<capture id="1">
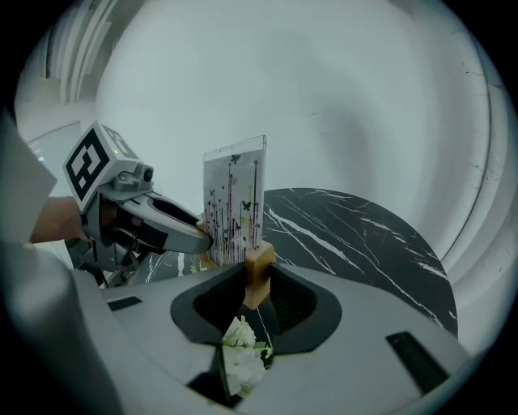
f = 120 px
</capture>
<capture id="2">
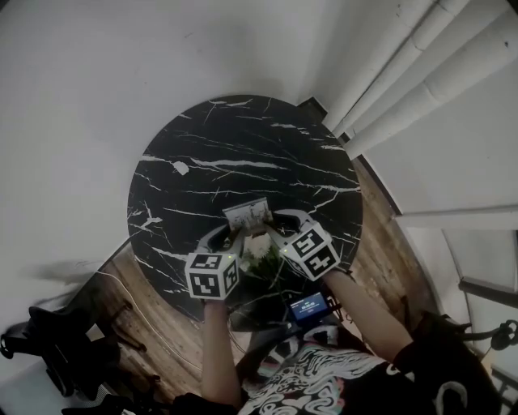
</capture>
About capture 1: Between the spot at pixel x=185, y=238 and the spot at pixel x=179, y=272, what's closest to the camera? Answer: The spot at pixel x=185, y=238.
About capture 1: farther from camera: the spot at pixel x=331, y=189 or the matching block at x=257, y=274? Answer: The spot at pixel x=331, y=189.
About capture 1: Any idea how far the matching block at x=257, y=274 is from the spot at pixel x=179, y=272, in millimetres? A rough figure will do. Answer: 268 millimetres.
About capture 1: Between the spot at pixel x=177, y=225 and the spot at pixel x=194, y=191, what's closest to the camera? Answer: The spot at pixel x=177, y=225.
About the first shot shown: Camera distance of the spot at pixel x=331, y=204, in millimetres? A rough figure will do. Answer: 352 millimetres.
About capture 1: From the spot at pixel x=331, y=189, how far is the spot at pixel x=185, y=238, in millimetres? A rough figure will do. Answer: 516 millimetres.
